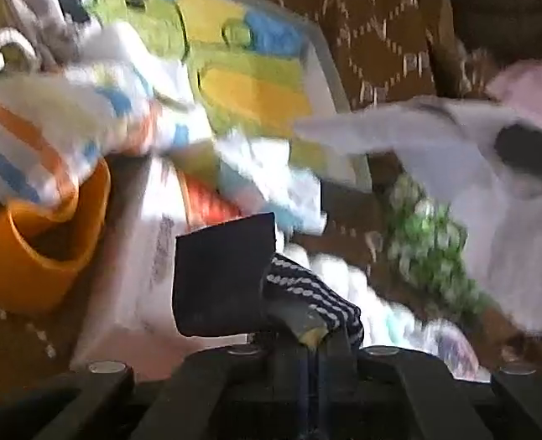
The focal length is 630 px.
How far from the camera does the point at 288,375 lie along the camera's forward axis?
0.108m

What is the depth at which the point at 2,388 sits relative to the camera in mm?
238

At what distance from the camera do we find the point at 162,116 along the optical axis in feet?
1.106

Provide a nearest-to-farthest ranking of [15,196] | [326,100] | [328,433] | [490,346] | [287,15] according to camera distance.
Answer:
1. [328,433]
2. [15,196]
3. [490,346]
4. [326,100]
5. [287,15]

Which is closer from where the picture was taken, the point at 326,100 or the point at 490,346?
the point at 490,346

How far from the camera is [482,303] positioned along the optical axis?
1.443 ft

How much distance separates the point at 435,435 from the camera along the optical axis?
0.077 meters

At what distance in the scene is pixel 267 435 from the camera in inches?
4.03

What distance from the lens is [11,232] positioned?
0.252m

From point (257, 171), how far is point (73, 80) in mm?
122

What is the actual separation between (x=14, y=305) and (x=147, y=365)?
0.067 metres

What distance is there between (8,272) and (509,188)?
22.1 cm

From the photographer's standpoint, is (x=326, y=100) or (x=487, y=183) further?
(x=326, y=100)

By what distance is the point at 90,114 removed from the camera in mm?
307

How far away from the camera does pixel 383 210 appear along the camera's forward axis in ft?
1.674

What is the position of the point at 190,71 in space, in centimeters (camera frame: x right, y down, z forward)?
(-7.0, -12.8, 53.2)

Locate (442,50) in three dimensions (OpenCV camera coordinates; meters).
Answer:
(0.220, -0.217, 0.766)

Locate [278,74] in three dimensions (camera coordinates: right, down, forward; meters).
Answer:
(0.007, -0.145, 0.613)

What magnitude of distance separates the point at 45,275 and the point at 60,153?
0.234ft

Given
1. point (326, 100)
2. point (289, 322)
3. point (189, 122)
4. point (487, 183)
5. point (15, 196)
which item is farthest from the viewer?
point (326, 100)

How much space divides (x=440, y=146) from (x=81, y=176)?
0.177 meters

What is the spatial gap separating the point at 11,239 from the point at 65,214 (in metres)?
0.046
